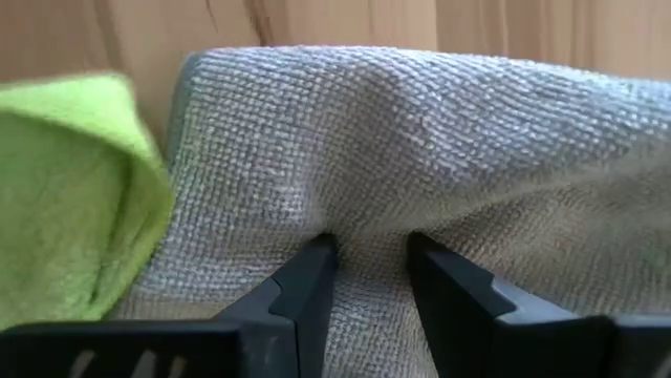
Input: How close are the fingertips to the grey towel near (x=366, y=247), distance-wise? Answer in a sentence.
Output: The distance from the fingertips to the grey towel near (x=366, y=247) is 0.6 centimetres.
